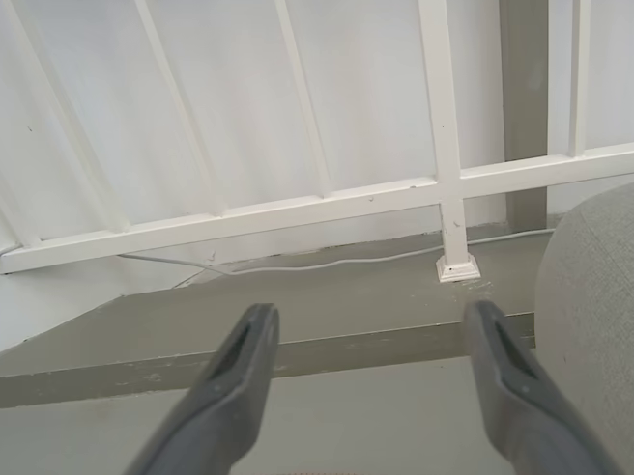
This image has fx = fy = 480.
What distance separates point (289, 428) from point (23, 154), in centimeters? 70.0 cm
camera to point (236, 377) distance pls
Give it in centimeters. 8.5 cm
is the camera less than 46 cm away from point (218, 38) nope
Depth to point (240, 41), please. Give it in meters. 0.955 m
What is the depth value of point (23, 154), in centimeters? 92.2 cm
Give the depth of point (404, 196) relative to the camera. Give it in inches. 30.7 in
